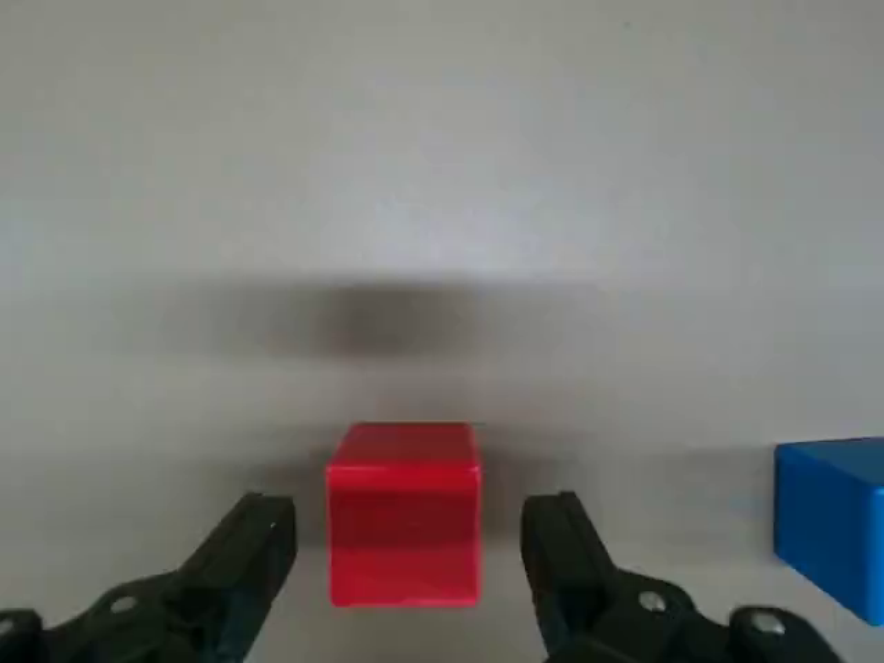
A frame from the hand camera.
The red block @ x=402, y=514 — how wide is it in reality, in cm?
4.9 centimeters.
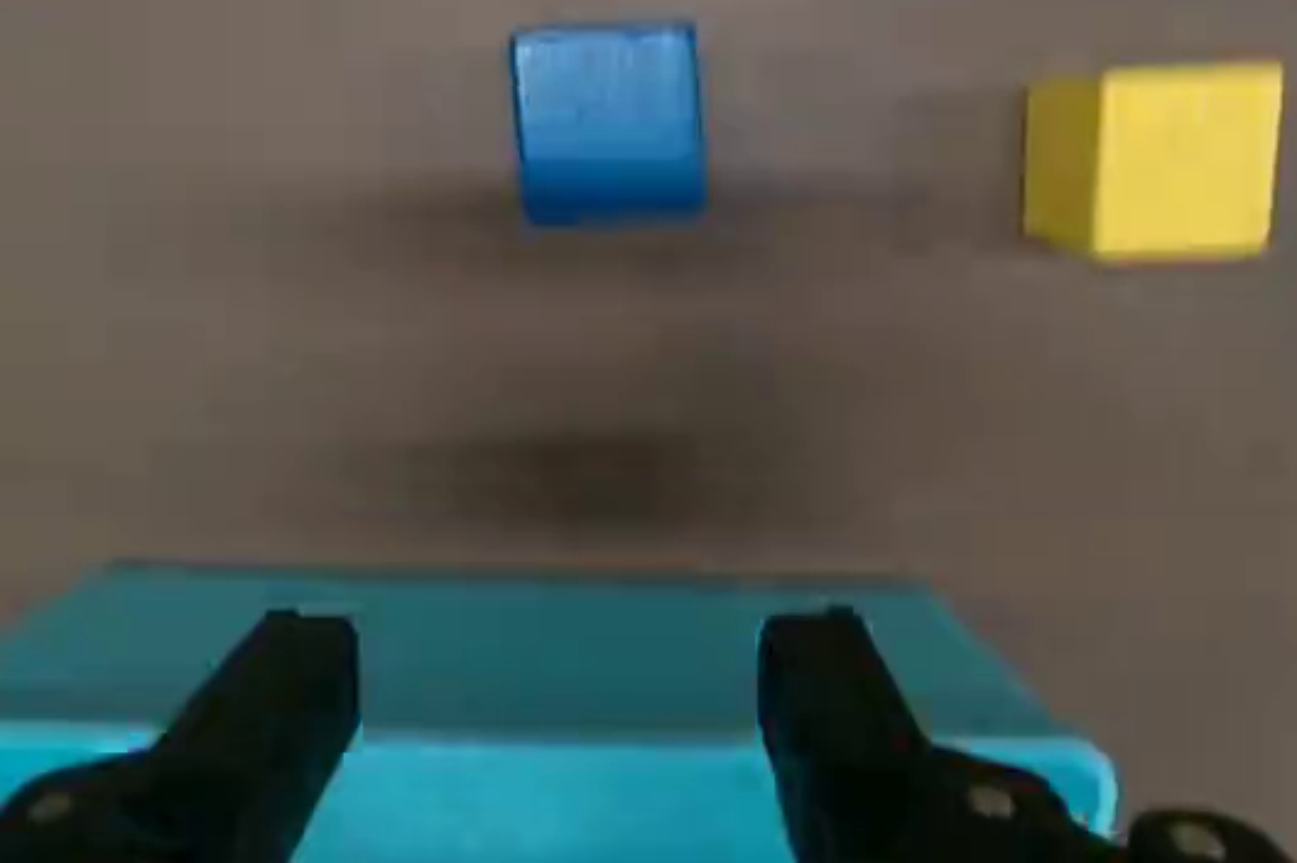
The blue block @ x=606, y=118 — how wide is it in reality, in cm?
5.1 centimeters.
